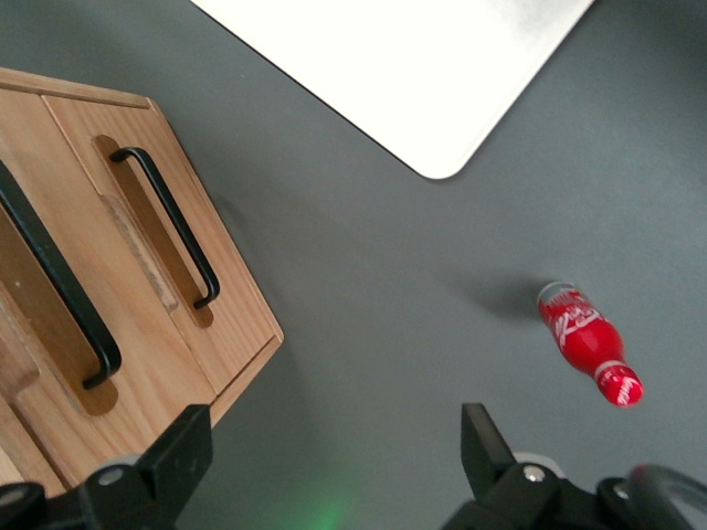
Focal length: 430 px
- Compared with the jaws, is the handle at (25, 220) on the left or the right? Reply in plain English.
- The lateral correction needed for the handle at (25, 220) is to the left.
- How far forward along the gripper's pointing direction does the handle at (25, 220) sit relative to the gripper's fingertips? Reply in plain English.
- In the gripper's forward direction, the gap from the tips to the handle at (25, 220) measures 116 mm.
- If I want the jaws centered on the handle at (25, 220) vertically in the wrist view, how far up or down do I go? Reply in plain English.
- The gripper-frame vertical offset from the gripper line to the handle at (25, 220) comes out to 67 mm up.
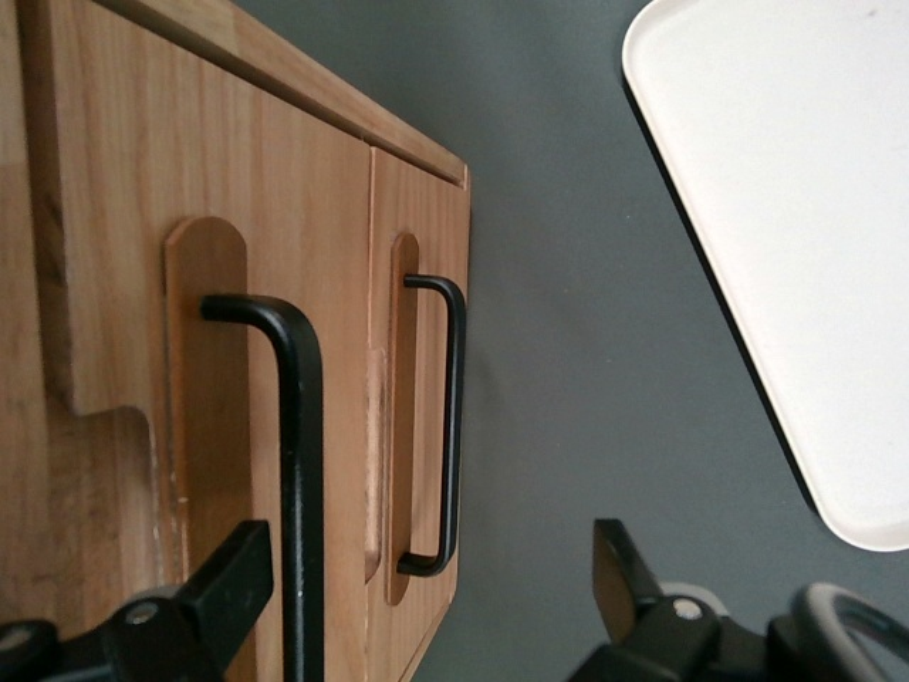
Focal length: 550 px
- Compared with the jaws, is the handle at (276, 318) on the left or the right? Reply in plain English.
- The lateral correction needed for the handle at (276, 318) is to the left.
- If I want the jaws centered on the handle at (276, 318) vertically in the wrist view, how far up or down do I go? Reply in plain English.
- The gripper-frame vertical offset from the gripper line to the handle at (276, 318) comes out to 60 mm up.
